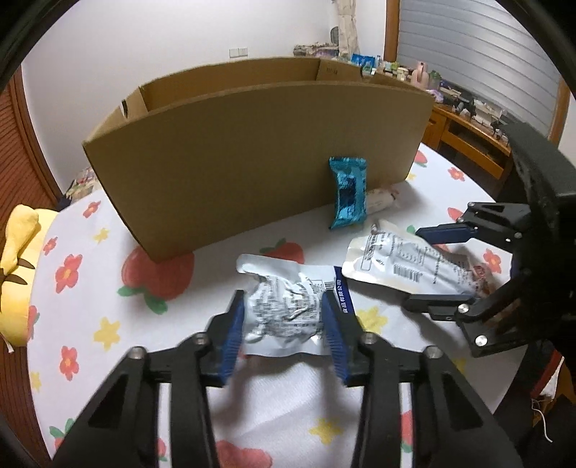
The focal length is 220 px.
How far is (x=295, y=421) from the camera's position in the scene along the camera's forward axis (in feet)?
0.328

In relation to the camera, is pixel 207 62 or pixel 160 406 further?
pixel 207 62

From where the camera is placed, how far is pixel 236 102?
0.341ft

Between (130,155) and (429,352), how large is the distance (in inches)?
6.80

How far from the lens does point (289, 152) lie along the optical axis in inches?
5.85

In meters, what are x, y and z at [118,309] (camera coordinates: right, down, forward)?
(-0.141, 0.060, 0.140)

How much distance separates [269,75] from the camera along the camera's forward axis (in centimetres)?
28.6

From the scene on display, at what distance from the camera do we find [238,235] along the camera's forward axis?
19.2cm

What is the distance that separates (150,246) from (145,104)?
0.236 metres

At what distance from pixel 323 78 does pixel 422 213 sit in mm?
271

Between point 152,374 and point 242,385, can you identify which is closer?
point 152,374

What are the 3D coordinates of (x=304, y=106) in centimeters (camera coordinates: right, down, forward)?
(1.1, -8.5, 12.4)

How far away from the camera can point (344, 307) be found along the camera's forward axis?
0.147 meters

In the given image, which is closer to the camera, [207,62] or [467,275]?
[467,275]

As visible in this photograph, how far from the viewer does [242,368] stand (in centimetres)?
12.2

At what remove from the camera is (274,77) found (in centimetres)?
29.1

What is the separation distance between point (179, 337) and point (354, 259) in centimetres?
14.2

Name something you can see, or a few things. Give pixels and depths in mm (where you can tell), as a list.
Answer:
- yellow plush (18, 259)
- crumpled silver pouch (288, 310): 122 mm
- white pouch (407, 266): 153 mm
- cardboard box (252, 162): 142 mm
